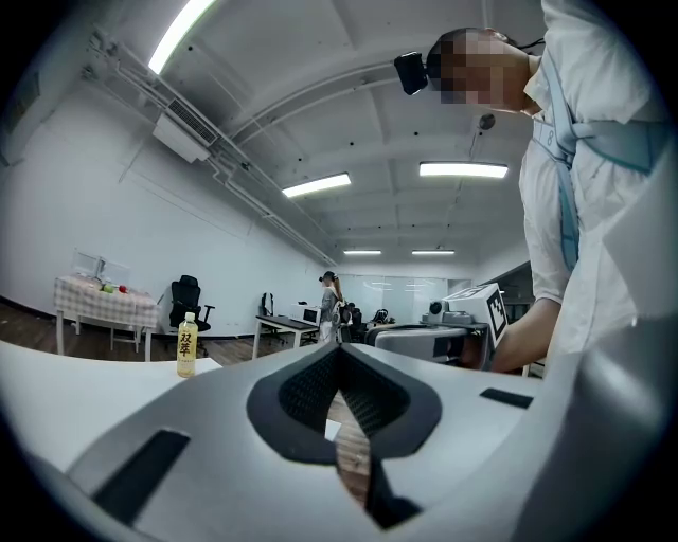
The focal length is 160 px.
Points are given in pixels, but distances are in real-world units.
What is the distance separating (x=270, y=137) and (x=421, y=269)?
5682 mm

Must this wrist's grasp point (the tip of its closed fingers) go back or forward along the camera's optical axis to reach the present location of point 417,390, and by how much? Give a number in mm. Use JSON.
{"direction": "back", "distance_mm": 64}

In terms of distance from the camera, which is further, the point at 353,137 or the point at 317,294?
the point at 317,294

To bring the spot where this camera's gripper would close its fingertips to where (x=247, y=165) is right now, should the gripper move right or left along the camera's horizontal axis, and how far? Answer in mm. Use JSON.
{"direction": "left", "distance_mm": 1386}

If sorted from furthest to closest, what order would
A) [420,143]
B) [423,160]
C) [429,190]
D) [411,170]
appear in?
[429,190] > [411,170] > [423,160] > [420,143]

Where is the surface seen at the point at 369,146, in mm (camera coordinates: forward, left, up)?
(2333, -522, 2093)

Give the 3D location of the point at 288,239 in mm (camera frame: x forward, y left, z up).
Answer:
(4572, 1483, 841)

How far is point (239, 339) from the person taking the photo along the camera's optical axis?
10.117 feet

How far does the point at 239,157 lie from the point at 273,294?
3276 mm

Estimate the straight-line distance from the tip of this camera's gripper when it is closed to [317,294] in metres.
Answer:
6.201

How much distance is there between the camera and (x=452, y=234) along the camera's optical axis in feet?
14.691

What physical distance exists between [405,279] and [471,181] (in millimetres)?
3746

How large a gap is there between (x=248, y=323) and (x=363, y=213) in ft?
13.870

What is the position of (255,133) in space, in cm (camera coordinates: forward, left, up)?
(191.4, 131.2, 213.1)

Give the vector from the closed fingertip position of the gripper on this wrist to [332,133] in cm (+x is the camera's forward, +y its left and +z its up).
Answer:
(205.6, 11.7, 226.1)

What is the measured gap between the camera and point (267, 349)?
282.9 centimetres

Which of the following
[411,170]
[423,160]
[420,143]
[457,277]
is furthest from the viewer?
[457,277]

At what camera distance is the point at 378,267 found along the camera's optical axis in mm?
5943

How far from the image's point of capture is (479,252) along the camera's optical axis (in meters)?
4.543

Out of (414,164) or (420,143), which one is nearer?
(420,143)

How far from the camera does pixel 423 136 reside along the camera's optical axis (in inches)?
75.56

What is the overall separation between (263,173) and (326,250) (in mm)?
4011

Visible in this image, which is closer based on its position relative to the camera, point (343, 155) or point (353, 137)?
point (353, 137)

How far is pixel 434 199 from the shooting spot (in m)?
3.353

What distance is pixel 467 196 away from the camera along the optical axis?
2.933 metres

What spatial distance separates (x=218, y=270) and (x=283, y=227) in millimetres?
1866

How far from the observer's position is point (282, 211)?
387.0 cm
